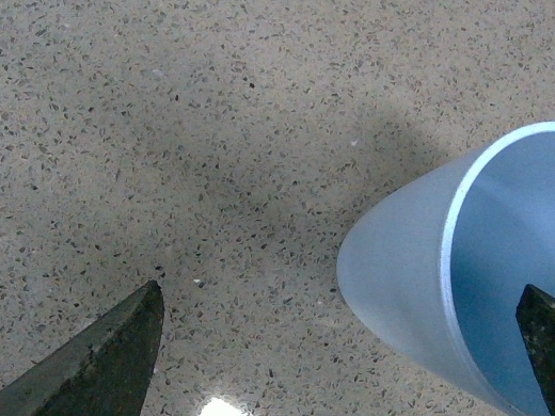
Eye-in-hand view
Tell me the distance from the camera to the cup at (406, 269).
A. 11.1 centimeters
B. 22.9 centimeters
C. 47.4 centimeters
A. 11.1 centimeters

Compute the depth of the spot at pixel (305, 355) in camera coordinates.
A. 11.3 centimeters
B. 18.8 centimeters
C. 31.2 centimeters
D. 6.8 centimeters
B. 18.8 centimeters

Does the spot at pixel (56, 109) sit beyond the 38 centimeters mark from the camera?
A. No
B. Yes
A. No

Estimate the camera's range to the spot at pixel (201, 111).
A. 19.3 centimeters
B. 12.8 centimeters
A. 19.3 centimeters

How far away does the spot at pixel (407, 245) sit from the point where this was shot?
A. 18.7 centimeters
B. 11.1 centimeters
B. 11.1 centimeters

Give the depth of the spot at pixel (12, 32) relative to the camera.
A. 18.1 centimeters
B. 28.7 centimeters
A. 18.1 centimeters

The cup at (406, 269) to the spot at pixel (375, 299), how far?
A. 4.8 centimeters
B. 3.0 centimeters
B. 3.0 centimeters

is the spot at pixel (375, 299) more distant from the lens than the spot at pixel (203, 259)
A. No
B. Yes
A. No

